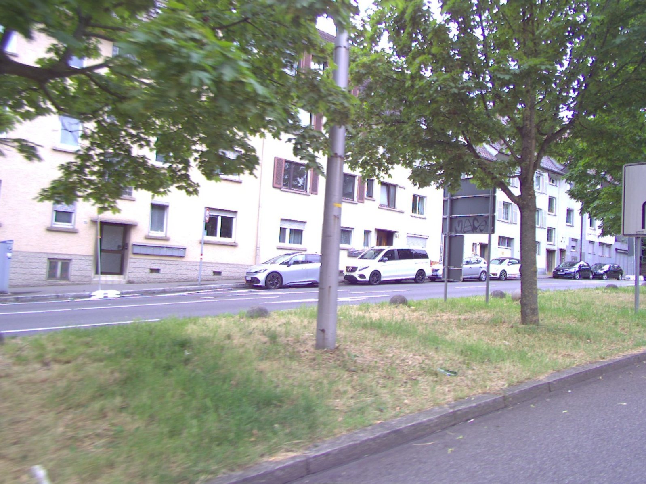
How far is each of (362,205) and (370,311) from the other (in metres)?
15.7

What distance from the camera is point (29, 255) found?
1510 centimetres

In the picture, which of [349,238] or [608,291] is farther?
[349,238]

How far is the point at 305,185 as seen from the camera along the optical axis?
71.1ft

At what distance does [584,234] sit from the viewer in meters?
39.7

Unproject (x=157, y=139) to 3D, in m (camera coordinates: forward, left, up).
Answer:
(5.56, 2.29, 1.37)

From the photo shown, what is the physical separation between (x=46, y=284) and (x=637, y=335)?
1750 cm

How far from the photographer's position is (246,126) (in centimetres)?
295

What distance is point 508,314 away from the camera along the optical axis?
25.0ft

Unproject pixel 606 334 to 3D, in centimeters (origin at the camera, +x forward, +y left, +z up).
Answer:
(619, -450, -141)

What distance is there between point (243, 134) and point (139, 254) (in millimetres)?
15631

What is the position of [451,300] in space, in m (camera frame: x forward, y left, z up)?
(9.90, -3.22, -1.41)

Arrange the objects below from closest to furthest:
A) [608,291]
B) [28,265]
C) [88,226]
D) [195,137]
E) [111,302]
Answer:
[195,137], [111,302], [608,291], [28,265], [88,226]

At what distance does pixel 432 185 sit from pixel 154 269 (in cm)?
1378

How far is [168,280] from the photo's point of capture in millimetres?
17285

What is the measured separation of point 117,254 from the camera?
17055 mm

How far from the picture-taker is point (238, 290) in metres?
14.7

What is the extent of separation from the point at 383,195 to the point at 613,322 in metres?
17.9

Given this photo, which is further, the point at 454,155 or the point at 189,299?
the point at 189,299

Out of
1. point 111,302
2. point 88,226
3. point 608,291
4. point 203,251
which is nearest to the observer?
point 111,302

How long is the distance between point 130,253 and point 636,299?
59.3 ft

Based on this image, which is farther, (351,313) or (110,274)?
(110,274)

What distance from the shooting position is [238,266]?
1941cm
